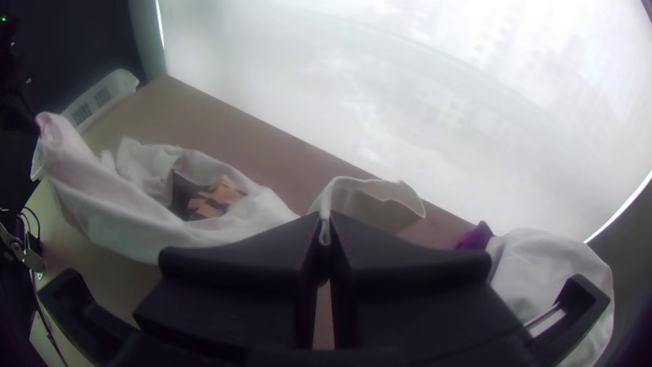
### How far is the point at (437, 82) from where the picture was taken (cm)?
45.7 centimetres.

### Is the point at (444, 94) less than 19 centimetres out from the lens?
No.

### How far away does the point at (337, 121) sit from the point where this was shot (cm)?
64.7 centimetres.

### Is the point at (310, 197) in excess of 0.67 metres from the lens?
No.

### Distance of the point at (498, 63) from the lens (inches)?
14.0 inches.

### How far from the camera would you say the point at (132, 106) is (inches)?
19.9 inches.

